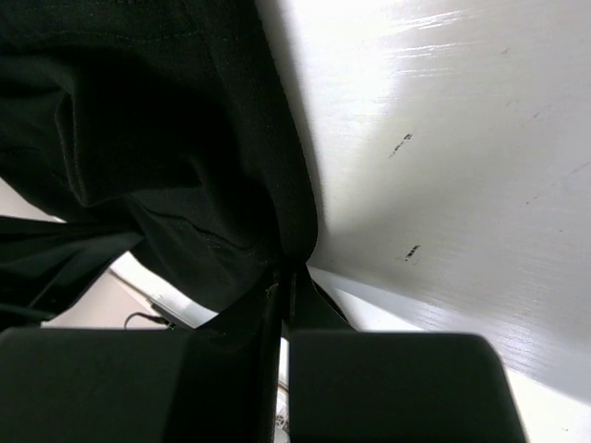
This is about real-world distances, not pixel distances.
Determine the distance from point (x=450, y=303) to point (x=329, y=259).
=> 4.3 centimetres
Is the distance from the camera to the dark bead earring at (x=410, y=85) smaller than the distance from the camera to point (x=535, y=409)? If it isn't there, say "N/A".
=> N/A
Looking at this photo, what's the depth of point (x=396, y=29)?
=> 5.7 centimetres
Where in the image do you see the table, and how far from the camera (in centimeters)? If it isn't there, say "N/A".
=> (x=462, y=139), 6.4 centimetres
